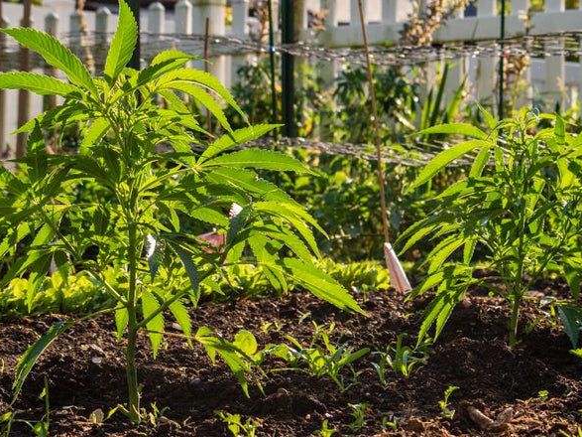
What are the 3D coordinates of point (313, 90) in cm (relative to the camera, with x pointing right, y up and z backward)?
(16, 88, -751)

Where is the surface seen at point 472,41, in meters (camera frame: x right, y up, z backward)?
(1.22, 1.19, -7.29)

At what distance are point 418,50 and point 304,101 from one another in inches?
77.7

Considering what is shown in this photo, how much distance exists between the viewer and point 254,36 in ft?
27.7

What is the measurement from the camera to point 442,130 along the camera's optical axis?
3050 millimetres

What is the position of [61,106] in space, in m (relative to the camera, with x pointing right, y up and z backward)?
(-0.53, 0.26, -2.54)

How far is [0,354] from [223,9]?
5.55 metres

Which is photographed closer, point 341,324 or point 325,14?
point 341,324

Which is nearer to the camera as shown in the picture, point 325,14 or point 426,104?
point 426,104

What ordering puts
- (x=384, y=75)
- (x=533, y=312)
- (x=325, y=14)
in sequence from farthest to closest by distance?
(x=325, y=14), (x=384, y=75), (x=533, y=312)

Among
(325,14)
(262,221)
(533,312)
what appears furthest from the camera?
(325,14)

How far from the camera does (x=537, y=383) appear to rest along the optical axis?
10.1 feet

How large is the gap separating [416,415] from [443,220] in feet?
2.02

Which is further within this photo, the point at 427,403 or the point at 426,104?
the point at 426,104

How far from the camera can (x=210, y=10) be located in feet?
28.1

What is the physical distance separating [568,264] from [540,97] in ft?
14.4

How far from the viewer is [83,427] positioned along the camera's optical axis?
2762 millimetres

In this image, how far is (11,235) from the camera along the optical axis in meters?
2.73

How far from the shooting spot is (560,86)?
6.99 meters

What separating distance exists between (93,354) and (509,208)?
4.35 ft

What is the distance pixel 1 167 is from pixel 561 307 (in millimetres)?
1651

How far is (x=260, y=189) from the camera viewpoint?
2602 millimetres

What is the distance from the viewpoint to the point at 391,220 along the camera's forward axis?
5547 millimetres
